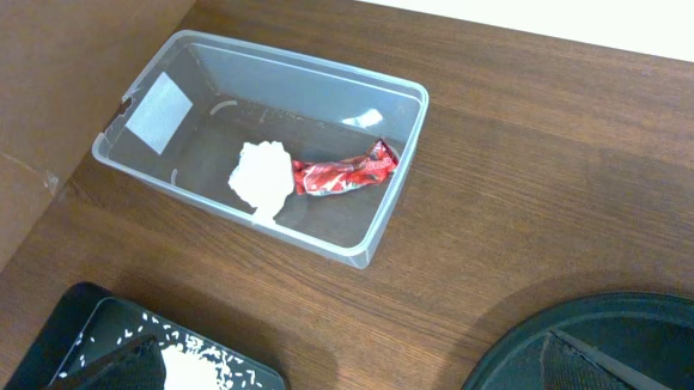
To fit around the white tissue at x=262, y=184, the fingers should spread 2.9 inches.
